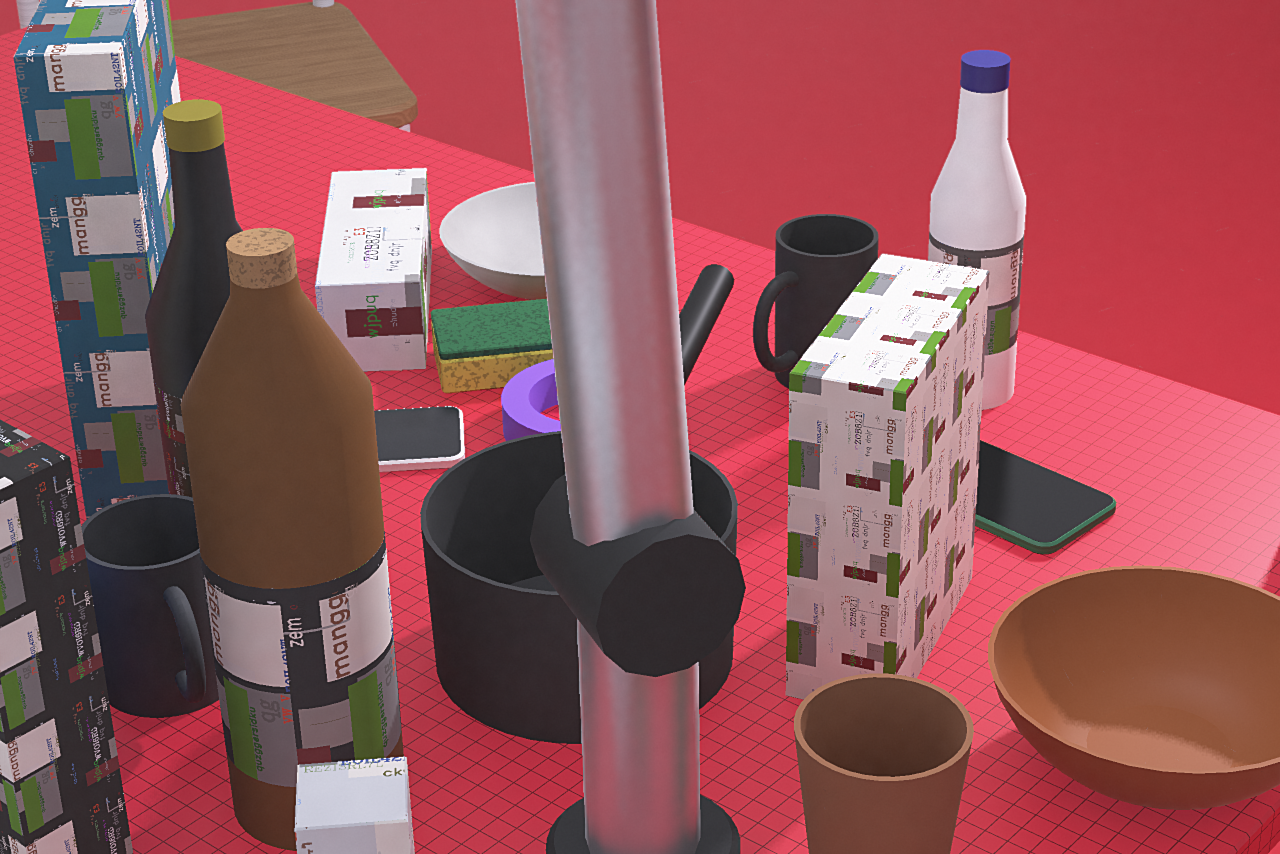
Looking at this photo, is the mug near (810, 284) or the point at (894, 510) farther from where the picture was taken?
The mug near (810, 284) is more distant.
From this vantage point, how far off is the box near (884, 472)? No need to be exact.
It's roughly 1190 millimeters from the lens.
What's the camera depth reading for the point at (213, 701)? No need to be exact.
That's 1287 millimeters.
